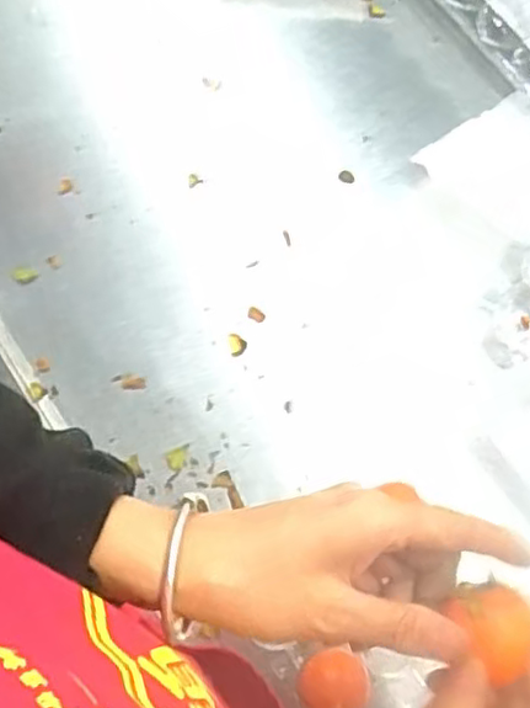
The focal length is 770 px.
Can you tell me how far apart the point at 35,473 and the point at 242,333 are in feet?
0.95

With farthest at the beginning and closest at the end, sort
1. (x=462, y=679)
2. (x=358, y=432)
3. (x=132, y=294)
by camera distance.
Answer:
(x=132, y=294) → (x=358, y=432) → (x=462, y=679)

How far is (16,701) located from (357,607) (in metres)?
0.15

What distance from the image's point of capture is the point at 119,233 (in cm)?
62.7

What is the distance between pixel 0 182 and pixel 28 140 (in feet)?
0.14

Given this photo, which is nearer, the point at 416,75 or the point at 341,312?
the point at 341,312

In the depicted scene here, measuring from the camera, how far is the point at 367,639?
31.6cm

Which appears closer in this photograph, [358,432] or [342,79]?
[358,432]

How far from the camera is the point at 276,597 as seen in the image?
0.31 meters

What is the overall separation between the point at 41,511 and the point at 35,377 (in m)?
0.29

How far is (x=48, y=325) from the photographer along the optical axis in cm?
60.2

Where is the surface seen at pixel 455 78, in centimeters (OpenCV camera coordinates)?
(16.8, -24.1, 67.0)

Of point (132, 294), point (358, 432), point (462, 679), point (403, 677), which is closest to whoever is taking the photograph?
point (462, 679)

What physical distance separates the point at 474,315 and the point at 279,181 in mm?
194

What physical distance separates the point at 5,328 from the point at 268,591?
0.37m

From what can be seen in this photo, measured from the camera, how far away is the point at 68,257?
2.032ft

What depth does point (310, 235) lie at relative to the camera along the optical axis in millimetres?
613

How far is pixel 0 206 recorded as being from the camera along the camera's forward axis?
0.64 meters

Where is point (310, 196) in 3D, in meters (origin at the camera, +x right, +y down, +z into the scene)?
(0.038, -0.127, 0.627)

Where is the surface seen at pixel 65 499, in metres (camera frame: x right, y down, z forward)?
(-0.080, 0.059, 0.318)

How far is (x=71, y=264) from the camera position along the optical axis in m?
0.62

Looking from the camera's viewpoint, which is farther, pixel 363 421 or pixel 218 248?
pixel 218 248

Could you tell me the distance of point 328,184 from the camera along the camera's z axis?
63.2 cm
